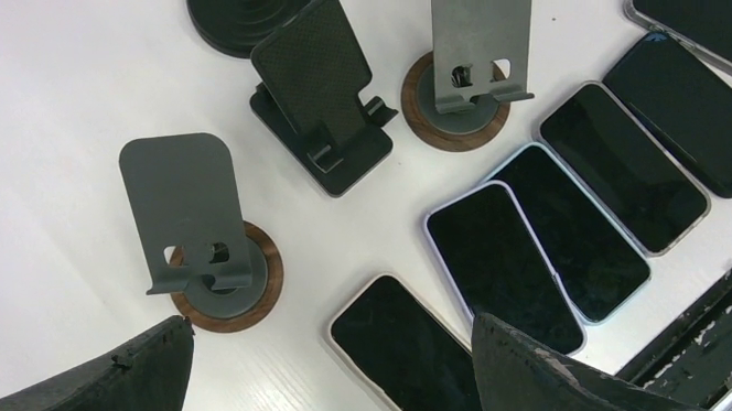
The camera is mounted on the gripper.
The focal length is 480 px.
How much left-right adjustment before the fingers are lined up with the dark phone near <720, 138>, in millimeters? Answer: Right by 330 mm.
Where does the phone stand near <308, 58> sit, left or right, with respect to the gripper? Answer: Left.
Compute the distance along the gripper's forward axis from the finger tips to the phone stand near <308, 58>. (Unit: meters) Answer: Approx. 0.213 m.
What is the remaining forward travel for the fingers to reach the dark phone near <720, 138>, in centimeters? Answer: Approx. 25.4 cm.
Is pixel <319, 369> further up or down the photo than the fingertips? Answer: Down.
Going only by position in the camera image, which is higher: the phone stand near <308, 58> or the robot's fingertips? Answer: The phone stand near <308, 58>.
